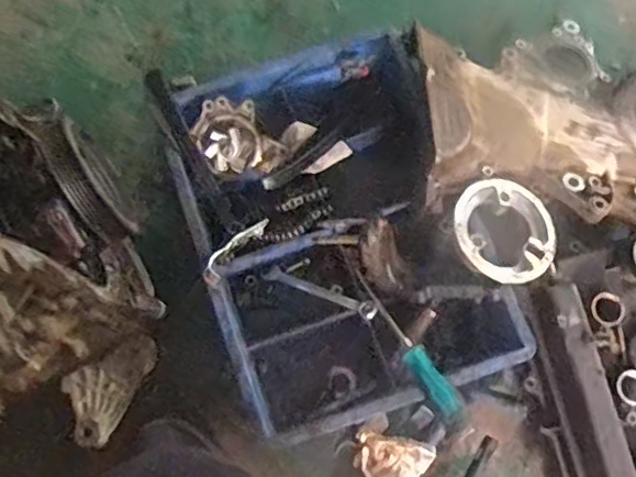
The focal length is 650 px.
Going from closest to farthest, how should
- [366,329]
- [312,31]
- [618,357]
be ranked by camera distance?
1. [618,357]
2. [366,329]
3. [312,31]

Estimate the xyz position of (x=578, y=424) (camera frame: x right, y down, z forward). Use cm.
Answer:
(28.1, 20.1, 69.8)

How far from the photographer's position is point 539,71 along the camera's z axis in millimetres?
849

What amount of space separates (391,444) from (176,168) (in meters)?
0.41

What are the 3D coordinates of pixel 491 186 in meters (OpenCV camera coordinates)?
(0.198, -0.059, 0.735)

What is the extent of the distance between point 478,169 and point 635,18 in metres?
0.38

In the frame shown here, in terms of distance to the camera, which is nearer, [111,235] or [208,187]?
[111,235]

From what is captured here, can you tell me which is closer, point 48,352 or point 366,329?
point 48,352

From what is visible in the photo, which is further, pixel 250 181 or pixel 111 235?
pixel 250 181

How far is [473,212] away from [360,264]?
140mm

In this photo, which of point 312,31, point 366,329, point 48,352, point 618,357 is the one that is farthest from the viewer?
point 312,31

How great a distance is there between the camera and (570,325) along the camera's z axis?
27.40 inches

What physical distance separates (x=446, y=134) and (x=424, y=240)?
11.9 centimetres

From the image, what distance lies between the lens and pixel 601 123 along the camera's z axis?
0.80 meters

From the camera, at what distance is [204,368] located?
77.9 centimetres

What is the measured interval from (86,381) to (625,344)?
608mm

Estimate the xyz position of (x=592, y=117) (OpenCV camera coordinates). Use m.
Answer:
(0.340, -0.150, 0.800)

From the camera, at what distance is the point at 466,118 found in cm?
72.5

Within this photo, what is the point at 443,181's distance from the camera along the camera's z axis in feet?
2.37

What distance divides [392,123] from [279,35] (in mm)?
228

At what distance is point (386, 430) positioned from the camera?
2.536 ft

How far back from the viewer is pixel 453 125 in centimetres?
71.1

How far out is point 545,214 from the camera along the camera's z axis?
29.27 inches
